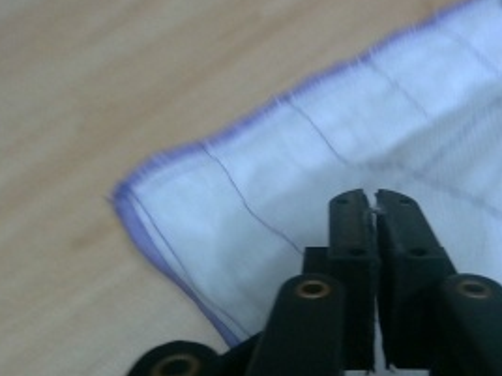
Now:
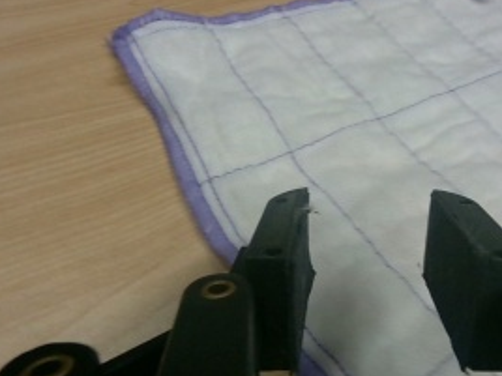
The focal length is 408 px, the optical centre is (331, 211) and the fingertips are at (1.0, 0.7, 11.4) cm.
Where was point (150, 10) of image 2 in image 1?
[148, 158]
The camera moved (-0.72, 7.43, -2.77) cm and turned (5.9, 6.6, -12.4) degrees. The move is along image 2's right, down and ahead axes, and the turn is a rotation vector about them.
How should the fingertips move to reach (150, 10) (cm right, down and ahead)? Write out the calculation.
Same point in image 1: (148, 158)
Lens distortion: small
With the camera's turn undone = (148, 158) rotated by (-5.9, -6.6, 12.4) degrees = (104, 153)
Shift in y = 153 - 10 = 143 px
Pixels from centre = 153 - 211 = -58 px
Depth = (focal length * move down - pixels from centre * move ahead) / shift = (408 * 7.43 - (-58) * (-2.77)) / 143 = (3031.44 - 160.66) / 143 = 2870.78 / 143 = 20.1 cm
Right of the camera: about -9.0 cm
Down from the camera: about -10.1 cm
From the fingertips = (right, down, depth) - fingertips = (-9.0, -10.1, 20.1) - (1.0, 0.7, 11.4) = (-10.0, -10.8, 8.7) cm
Between the fingers? no
